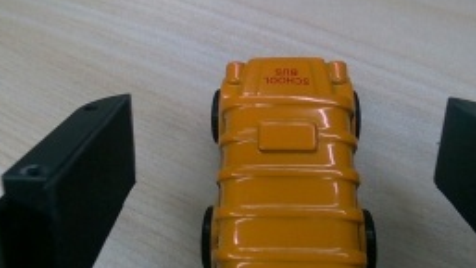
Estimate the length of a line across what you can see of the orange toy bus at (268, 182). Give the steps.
Actual span ≈ 2.6 cm
Edge pixels: (219, 182), (358, 182)
Span in pixels = 358 − 219 = 139 px
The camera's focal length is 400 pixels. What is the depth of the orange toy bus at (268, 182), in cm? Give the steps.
Depth = focal length × actual span ÷ span in pixels = 400 × 2.6 ÷ 139 = 7.5 cm
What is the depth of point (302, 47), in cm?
13.3
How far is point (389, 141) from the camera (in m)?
0.12
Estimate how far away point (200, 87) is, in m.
0.13
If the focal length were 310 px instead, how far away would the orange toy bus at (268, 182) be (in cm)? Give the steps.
Depth = focal length × actual span ÷ span in pixels = 310 × 2.6 ÷ 139 = 5.8 cm
